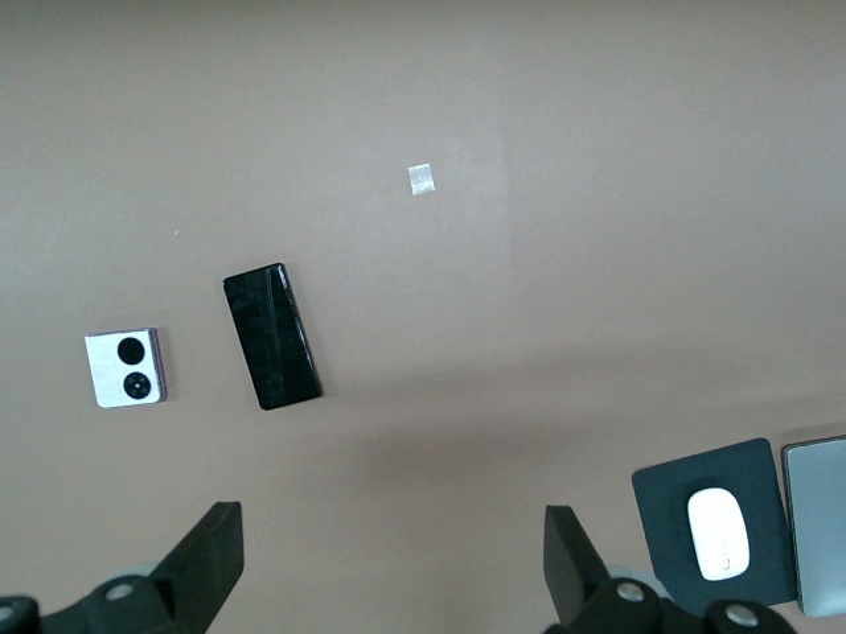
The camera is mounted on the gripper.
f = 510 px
<question>Estimate the white mouse's real width, not how big it looks in the image.</question>
<answer>5.8 cm.</answer>
<question>longest dimension the long slim black phone</question>
<answer>15.5 cm.</answer>
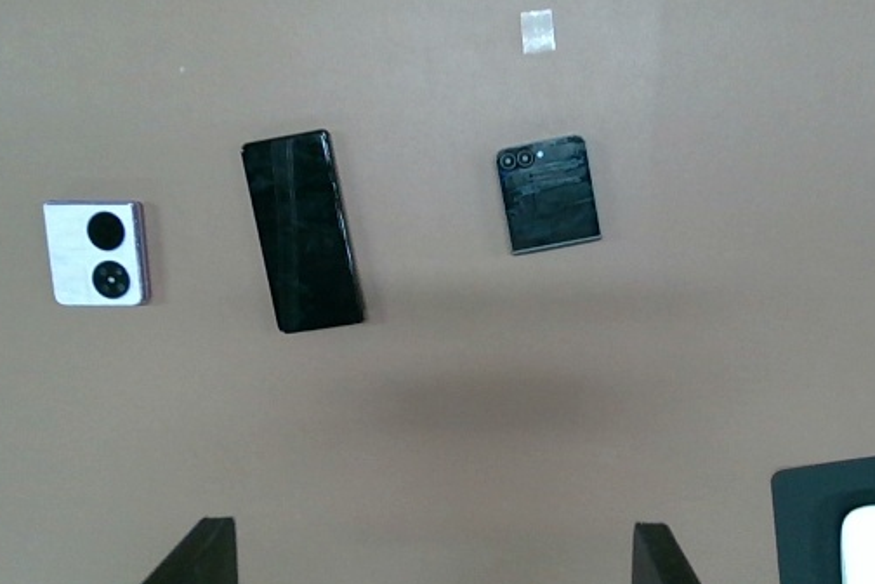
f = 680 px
<question>Estimate the long slim black slab's real width, not how big it looks in the image.</question>
<answer>7.1 cm.</answer>
<question>longest dimension the long slim black slab</question>
<answer>15.6 cm.</answer>
